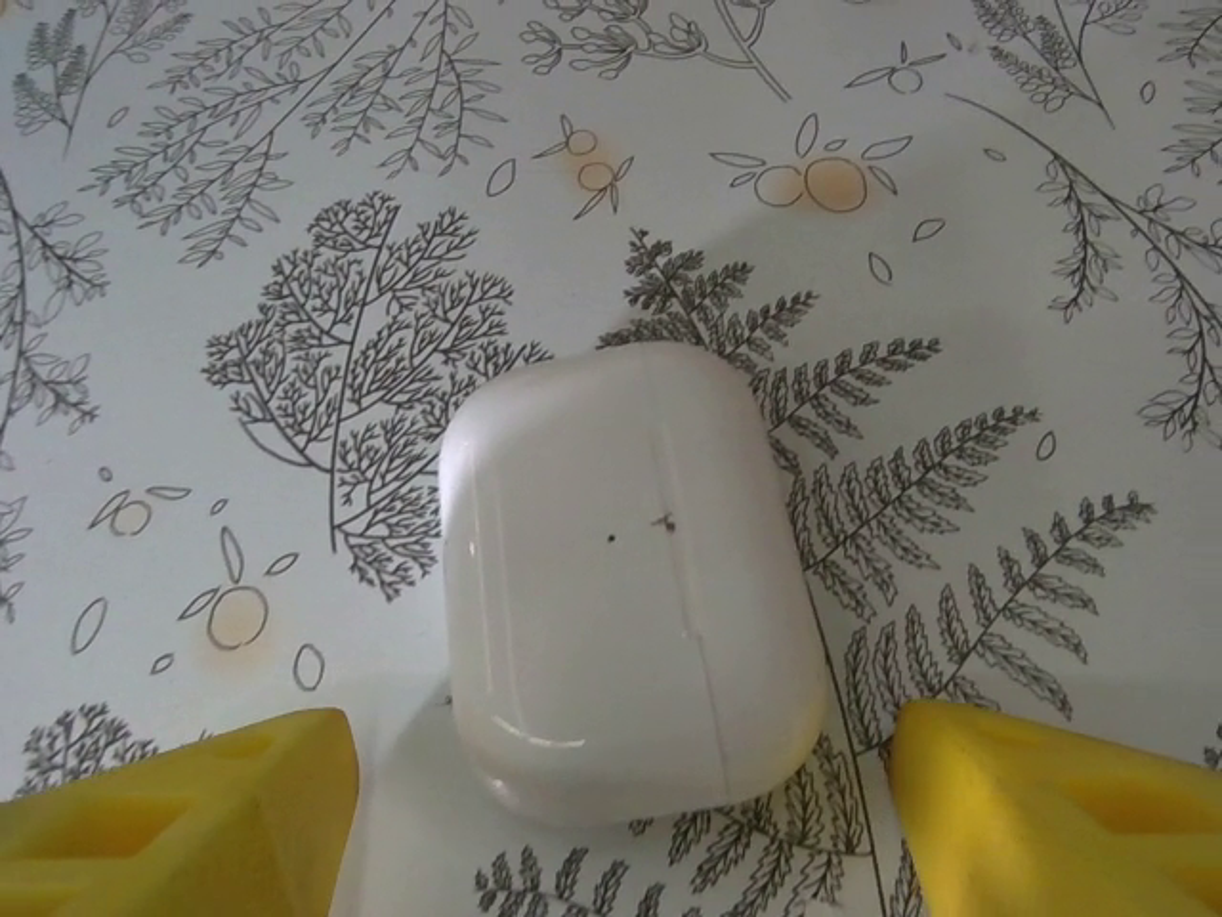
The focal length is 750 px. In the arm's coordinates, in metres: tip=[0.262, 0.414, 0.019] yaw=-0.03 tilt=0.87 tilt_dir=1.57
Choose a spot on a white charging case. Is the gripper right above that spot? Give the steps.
White charging case: at (631, 575)
Spot straight below the gripper: (626, 742)
Gap right in the image ≈ 0.000 m
Gap up in the image ≈ 0.017 m
Image right, in the arm's axes = (cos(yaw), sin(yaw)) = (cos(-0.03), sin(-0.03)) = (1.000, -0.030)
Image up, in the arm's axes = (-sin(yaw), cos(yaw)) = (0.030, 1.000)
Move = gap right × image right + gap up × image up = 0.000 × (1.000, -0.030) + 0.017 × (0.030, 1.000) = (0.001, 0.017) m
Goal = tip + move = (0.262, 0.414) + (0.001, 0.017) = (0.263, 0.431) m
Distance to move = √(0.001² + 0.017²) = 0.017 m
Lined up (within 0.02 m)? 0.017 < 0.02, so yes
